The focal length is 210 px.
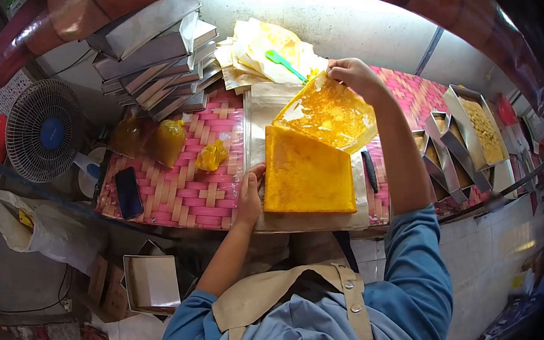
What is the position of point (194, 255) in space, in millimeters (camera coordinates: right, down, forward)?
(-323, 370, 807)

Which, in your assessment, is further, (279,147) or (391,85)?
(391,85)

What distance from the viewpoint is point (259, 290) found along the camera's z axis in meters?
0.298

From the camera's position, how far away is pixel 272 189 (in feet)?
1.570

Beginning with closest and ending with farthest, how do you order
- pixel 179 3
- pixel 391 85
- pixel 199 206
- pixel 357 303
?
pixel 357 303
pixel 179 3
pixel 199 206
pixel 391 85

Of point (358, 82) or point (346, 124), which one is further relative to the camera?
point (346, 124)

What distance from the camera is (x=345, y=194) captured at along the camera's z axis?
47.7 cm

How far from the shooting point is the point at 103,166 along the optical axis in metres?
0.517

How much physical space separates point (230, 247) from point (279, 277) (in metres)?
0.121

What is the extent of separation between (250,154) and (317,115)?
0.200 metres

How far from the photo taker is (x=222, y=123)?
1.920ft

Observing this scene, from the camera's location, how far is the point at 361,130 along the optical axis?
0.436 meters

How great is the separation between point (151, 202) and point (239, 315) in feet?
1.273

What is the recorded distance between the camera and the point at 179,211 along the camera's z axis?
480mm

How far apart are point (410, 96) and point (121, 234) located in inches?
63.85

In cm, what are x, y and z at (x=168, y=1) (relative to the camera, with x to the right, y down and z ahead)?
(-18.9, -32.9, 27.3)

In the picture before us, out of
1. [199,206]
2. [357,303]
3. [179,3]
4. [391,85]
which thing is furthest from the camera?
[391,85]

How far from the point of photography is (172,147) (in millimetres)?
514

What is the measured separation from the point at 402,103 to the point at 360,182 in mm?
409

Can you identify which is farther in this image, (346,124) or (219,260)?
(346,124)

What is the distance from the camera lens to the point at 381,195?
0.514 meters

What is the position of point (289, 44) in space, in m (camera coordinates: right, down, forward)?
(0.074, -0.443, 0.651)

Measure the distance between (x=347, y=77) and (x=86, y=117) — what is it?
176.2 centimetres
